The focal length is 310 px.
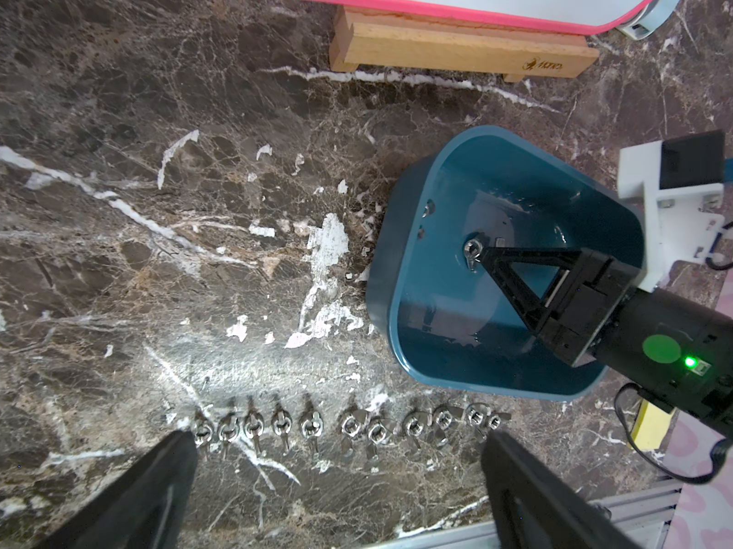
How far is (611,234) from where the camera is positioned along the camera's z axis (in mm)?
302

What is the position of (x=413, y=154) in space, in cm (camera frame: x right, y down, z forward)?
(3.7, -9.1, 25.5)

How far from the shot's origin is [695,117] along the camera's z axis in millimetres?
407

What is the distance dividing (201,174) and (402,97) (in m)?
0.159

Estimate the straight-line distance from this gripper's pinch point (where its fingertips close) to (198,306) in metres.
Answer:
0.156

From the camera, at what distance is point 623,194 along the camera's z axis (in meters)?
0.219

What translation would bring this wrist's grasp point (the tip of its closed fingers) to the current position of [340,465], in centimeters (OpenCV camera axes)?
(-1.6, 11.2, 18.4)

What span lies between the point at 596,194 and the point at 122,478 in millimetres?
322

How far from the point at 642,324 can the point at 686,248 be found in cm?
5.7

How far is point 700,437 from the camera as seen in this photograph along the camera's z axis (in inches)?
23.36

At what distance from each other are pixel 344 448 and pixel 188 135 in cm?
26.4

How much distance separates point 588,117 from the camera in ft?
1.086

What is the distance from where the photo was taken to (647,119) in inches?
14.60

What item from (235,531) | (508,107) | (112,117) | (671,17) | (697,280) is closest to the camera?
(112,117)

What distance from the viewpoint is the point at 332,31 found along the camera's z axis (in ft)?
0.693

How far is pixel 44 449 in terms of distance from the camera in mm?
178

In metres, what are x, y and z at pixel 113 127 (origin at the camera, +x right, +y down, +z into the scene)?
(-0.149, -0.081, 0.167)

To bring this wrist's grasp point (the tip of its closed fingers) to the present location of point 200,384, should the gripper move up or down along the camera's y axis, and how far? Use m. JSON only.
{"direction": "down", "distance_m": 0.024}

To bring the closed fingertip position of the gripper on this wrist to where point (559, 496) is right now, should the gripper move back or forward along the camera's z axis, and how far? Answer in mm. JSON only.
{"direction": "back", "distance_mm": 24}

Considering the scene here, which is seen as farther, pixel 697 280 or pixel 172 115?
pixel 697 280

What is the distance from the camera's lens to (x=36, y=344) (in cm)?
16.8

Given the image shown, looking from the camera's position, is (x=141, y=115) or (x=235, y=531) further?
(x=235, y=531)

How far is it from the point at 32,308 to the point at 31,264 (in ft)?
0.081

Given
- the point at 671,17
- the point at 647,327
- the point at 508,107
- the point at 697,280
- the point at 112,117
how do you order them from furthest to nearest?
the point at 697,280, the point at 671,17, the point at 508,107, the point at 647,327, the point at 112,117

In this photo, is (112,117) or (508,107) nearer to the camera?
(112,117)

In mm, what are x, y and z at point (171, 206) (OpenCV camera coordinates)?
(-126, -41, 187)

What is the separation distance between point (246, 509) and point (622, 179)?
361 mm
